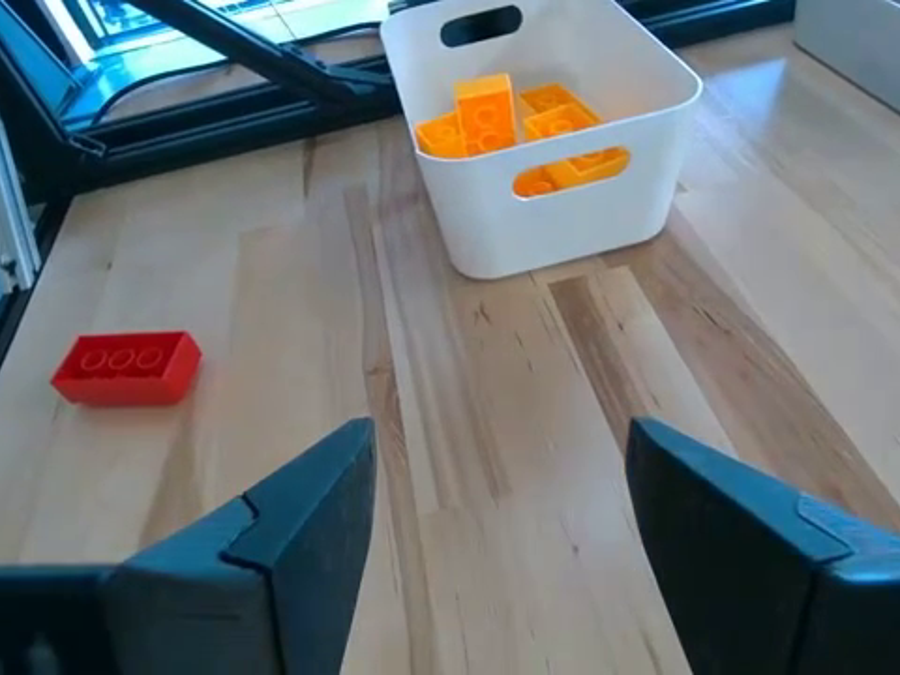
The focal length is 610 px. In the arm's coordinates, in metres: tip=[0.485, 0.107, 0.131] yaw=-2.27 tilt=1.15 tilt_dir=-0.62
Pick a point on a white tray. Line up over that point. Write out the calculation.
White tray: pixel (542, 197)
Where the gripper would land: (554, 667)
Offset right in the image: about 0.021 m
Offset up in the image: about 0.190 m
Image right, in the arm's axes = (cos(yaw), sin(yaw)) = (cos(-2.27), sin(-2.27)) = (-0.644, -0.765)
Image up, in the arm's axes = (-sin(yaw), cos(yaw)) = (0.765, -0.644)
Move = offset right * image right + offset up * image up = 0.021 * (-0.644, -0.765) + 0.190 * (0.765, -0.644) = (0.132, -0.138) m
Goal = tip + move = (0.485, 0.107) + (0.132, -0.138) = (0.617, -0.031) m
Distance to move = sqrt(0.132^2 + (-0.138)^2) = 0.191 m
Lined up to begin with (within 0.02 m)? 0.191 >= 0.02, so no
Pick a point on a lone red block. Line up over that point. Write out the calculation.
Lone red block: pixel (122, 366)
Where the gripper would land: (554, 667)
Offset right in the image: about -0.195 m
Offset up in the image: about 0.138 m
Image right, in the arm's axes = (cos(yaw), sin(yaw)) = (cos(-2.27), sin(-2.27)) = (-0.644, -0.765)
Image up, in the arm's axes = (-sin(yaw), cos(yaw)) = (0.765, -0.644)
Move = offset right * image right + offset up * image up = -0.195 * (-0.644, -0.765) + 0.138 * (0.765, -0.644) = (0.231, 0.060) m
Goal = tip + move = (0.485, 0.107) + (0.231, 0.060) = (0.716, 0.167) m
Distance to move = sqrt(0.231^2 + 0.060^2) = 0.239 m
Lined up to begin with (within 0.02 m)? 0.239 >= 0.02, so no
